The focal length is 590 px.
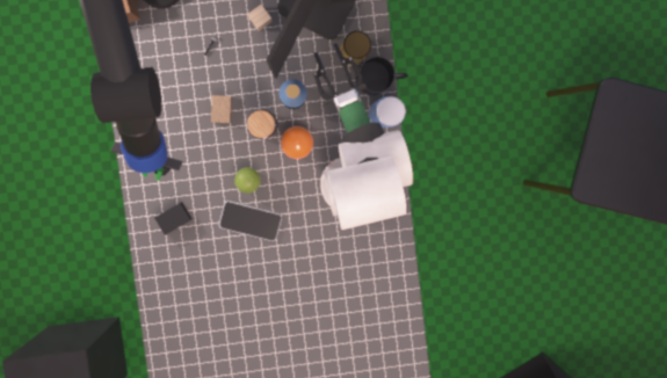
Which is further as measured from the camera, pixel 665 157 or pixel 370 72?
pixel 665 157

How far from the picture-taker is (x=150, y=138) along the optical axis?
3.317ft

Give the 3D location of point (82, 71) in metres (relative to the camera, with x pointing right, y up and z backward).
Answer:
(-1.000, 0.470, -2.319)

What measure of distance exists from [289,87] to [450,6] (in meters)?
1.347

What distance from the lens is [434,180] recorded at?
2442mm

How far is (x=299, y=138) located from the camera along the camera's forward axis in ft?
4.633

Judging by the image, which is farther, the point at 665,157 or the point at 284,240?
the point at 665,157

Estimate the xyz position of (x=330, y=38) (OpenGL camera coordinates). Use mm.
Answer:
(-9, 376, -1457)

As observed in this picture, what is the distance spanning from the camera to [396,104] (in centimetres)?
134.8

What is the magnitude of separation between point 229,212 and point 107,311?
4.006 ft

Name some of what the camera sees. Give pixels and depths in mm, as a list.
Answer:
- block (260, 17): 1411 mm
- jar (386, 111): 1349 mm
- monitor (327, 5): 1448 mm

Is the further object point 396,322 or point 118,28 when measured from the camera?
point 396,322

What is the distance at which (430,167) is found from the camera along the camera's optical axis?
2436 mm

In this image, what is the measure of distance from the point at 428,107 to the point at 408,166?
1.386 metres

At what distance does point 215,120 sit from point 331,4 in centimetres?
40.8

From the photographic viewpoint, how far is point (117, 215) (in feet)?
7.805

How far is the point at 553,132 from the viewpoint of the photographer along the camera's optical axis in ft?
8.049

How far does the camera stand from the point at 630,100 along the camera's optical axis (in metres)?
1.990
